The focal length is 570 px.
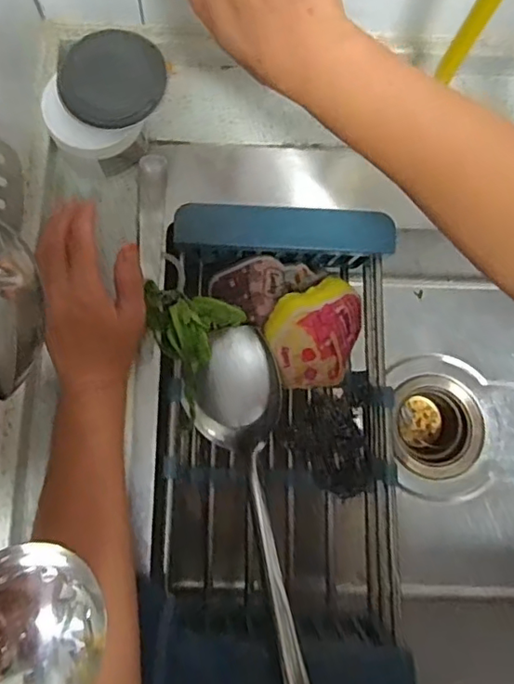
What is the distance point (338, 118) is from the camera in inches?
13.13

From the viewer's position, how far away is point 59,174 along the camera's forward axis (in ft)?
1.539

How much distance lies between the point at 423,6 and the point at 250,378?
35.2 centimetres

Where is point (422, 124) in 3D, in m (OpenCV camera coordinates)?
(0.091, -0.122, 0.308)

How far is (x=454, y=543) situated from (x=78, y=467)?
45.4 centimetres

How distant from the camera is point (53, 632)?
0.910 feet

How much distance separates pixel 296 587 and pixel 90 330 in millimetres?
283

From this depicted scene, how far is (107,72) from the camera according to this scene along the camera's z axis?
38.5cm

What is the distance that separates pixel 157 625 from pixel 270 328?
237mm

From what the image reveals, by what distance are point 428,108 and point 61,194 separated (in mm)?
310

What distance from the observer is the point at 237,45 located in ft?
1.086

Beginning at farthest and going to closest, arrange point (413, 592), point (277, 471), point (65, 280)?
point (413, 592) → point (277, 471) → point (65, 280)

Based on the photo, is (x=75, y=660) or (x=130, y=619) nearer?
(x=75, y=660)

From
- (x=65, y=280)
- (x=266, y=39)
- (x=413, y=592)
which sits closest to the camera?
(x=266, y=39)

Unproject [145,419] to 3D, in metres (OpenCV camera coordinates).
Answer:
(-0.092, 0.058, 0.473)

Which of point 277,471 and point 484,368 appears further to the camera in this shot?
point 484,368

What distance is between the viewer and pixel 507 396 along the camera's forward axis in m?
0.692

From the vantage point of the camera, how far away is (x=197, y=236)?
0.492 meters

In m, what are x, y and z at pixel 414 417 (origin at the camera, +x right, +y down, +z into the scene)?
(0.187, 0.082, 0.741)

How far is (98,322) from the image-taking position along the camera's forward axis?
1.334 feet

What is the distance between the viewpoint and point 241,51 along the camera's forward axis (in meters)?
0.332

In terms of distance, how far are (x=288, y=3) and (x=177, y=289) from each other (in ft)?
0.828
